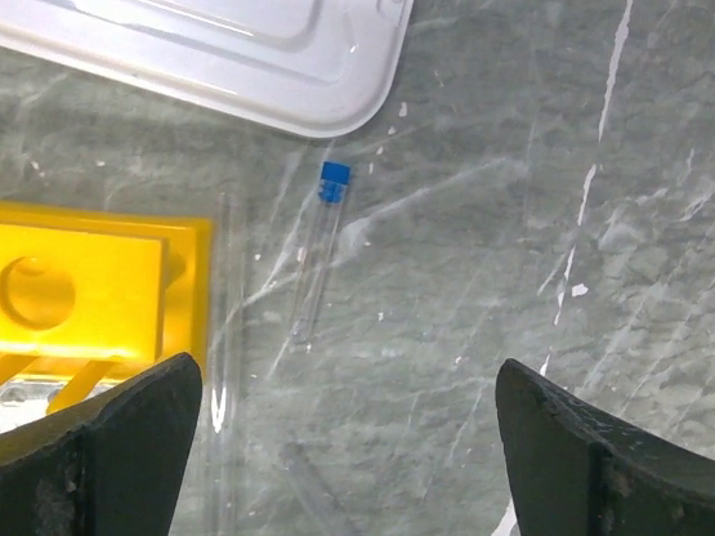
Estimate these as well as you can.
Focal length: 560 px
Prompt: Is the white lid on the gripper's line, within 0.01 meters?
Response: no

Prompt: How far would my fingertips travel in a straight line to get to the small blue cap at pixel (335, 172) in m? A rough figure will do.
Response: 0.13

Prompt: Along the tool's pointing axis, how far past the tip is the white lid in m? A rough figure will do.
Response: 0.15

